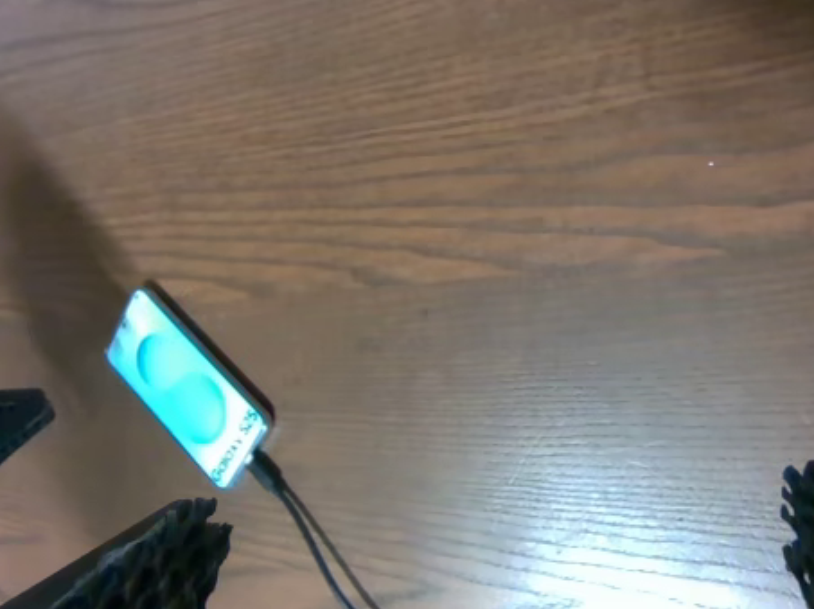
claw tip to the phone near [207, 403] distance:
34.6cm.
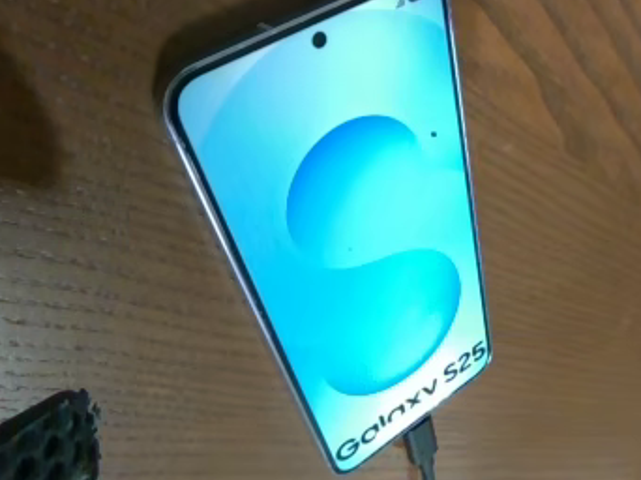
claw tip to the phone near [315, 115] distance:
7.0cm.
